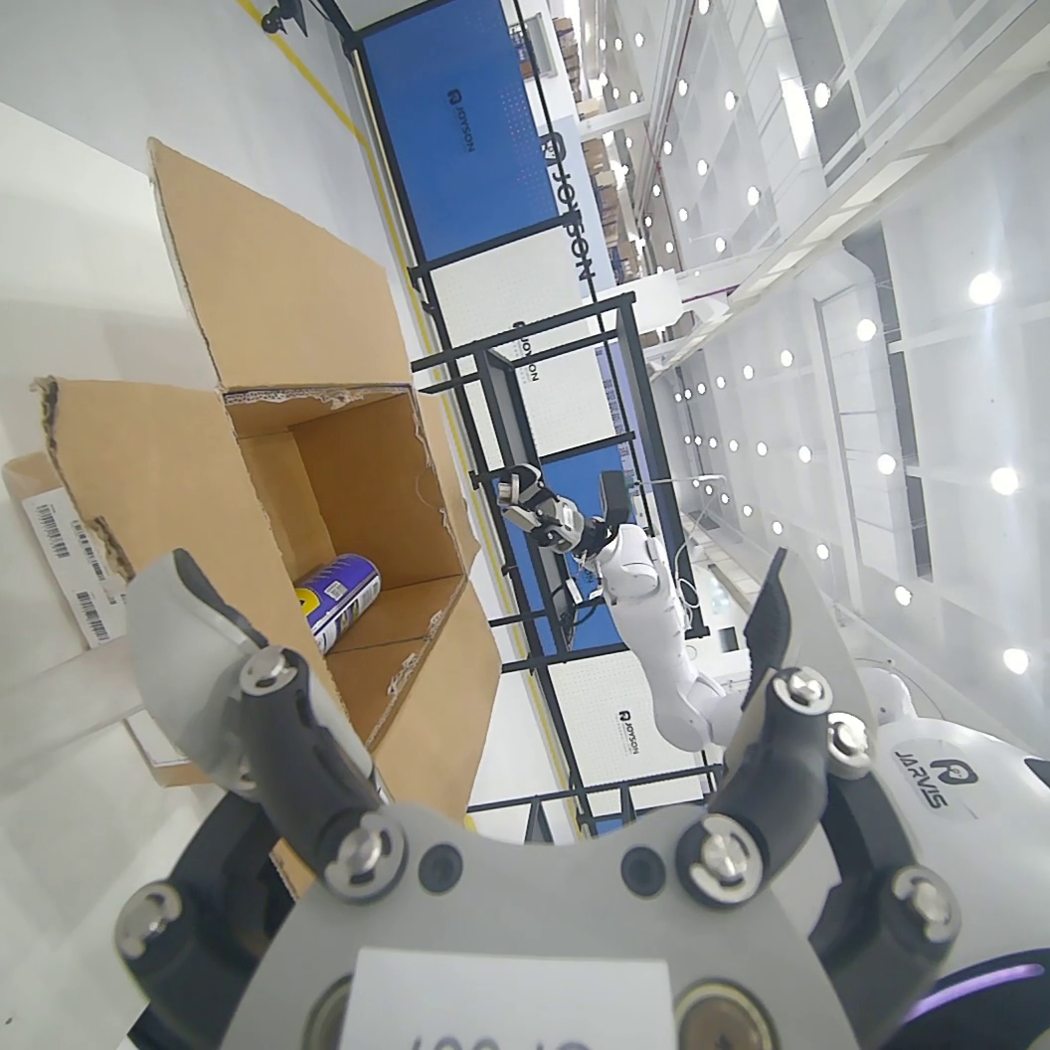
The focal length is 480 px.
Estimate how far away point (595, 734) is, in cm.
360.2
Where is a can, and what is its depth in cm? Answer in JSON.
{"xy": [336, 592], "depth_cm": 46.2}
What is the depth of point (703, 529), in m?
6.77
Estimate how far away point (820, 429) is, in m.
5.14
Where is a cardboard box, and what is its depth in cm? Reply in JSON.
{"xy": [314, 453], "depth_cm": 54.7}
